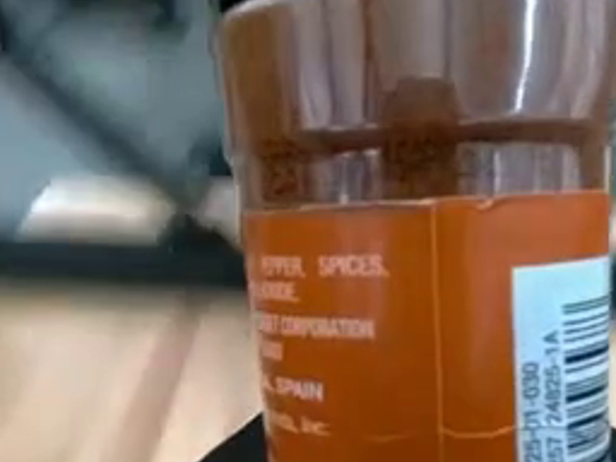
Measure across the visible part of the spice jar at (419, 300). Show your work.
Physical span: about 3.7 cm
Opposite edges: (249, 300), (609, 300)
Span in pixels = 609 - 249 = 360 px
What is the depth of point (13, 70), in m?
0.49
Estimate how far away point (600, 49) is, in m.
0.07
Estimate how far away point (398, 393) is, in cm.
7.1
